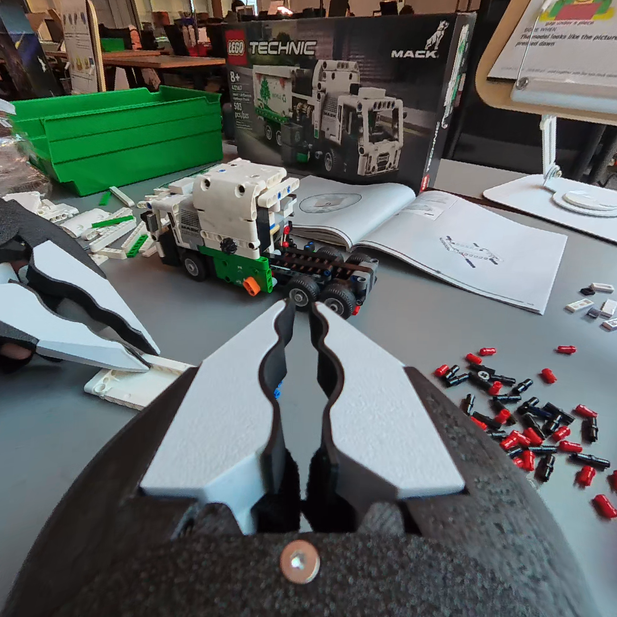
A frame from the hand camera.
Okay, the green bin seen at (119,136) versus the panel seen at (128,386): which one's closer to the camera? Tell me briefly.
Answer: Looks like the panel.
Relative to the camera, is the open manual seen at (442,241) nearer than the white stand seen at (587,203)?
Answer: Yes
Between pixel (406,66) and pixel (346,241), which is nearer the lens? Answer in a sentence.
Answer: Pixel (346,241) is in front.
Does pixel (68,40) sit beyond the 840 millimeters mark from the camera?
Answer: Yes
